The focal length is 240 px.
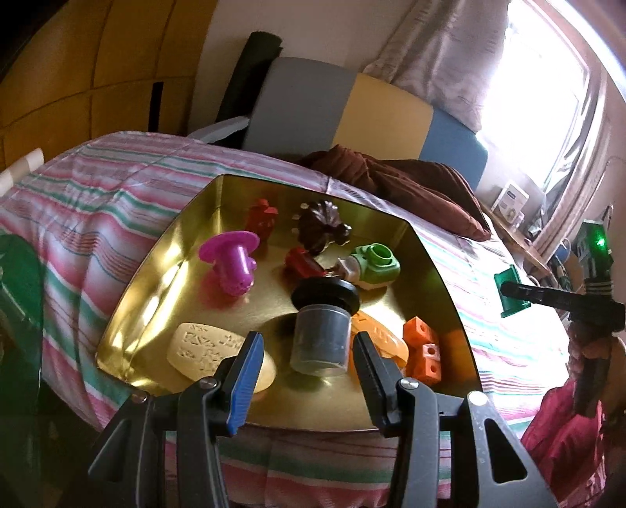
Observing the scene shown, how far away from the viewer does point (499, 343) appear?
28.7cm

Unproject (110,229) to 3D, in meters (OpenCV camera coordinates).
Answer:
(-0.237, -0.053, 0.213)

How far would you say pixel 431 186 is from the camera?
0.637 m

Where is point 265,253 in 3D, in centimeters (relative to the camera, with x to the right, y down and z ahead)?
(-4.8, -2.3, 27.0)

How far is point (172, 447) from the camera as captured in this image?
0.362ft

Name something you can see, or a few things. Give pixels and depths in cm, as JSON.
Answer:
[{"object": "gold metal tray", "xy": [157, 274], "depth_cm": 17.3}, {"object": "green fitting", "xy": [378, 266], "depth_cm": 25.1}, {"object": "magenta plug", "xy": [231, 260], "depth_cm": 19.0}, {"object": "black cap", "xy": [325, 294], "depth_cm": 17.8}, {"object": "brown cloth", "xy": [407, 188], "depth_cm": 50.7}]

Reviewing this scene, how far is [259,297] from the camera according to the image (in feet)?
0.733

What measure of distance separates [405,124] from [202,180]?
35.65 inches

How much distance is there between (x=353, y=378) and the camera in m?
0.188

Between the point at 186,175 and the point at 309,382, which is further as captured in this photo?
the point at 186,175

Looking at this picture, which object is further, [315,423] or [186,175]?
[186,175]

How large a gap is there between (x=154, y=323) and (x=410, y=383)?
0.187 metres

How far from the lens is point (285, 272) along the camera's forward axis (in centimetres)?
25.5

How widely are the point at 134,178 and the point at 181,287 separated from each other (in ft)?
0.909

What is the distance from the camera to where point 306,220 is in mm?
258

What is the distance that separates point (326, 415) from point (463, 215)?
567mm

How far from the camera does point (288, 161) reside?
0.973m

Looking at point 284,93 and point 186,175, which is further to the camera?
point 284,93
